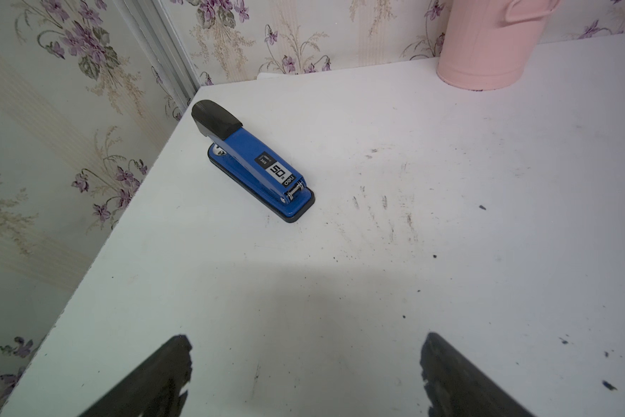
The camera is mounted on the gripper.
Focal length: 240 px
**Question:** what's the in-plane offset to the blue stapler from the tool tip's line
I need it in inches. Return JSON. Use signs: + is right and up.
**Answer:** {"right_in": -1.8, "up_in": 1.2}

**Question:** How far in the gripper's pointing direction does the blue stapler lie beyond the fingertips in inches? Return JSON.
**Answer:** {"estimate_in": 5.4}

